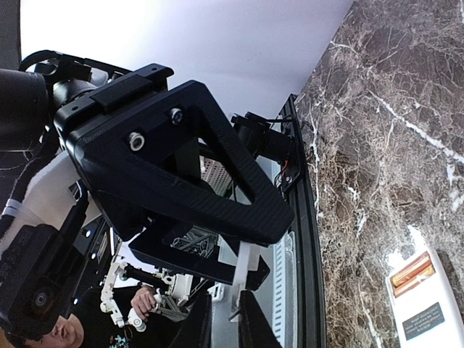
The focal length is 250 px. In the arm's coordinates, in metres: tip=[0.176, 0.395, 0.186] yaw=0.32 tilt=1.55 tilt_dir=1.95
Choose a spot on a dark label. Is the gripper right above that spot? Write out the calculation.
Dark label: at (419, 319)
Going straight down, the gripper lands at: (425, 315)
Error right in the picture ≈ -0.005 m
Error up in the picture ≈ 0.001 m
Picture right, in the arm's axes = (cos(yaw), sin(yaw)) = (cos(0.32), sin(0.32)) = (0.949, 0.315)
Picture up, in the arm's axes = (-sin(yaw), cos(yaw)) = (-0.315, 0.949)
Move = error right * picture right + error up * picture up = -0.005 * (0.949, 0.315) + 0.001 * (-0.315, 0.949) = (-0.005, -0.001) m
Goal = tip + move = (0.176, 0.395) + (-0.005, -0.001) = (0.171, 0.394) m
Distance to move = sqrt((-0.005)^2 + (-0.001)^2) = 0.005 m
Lined up (within 0.02 m)? 0.005 < 0.02, so yes
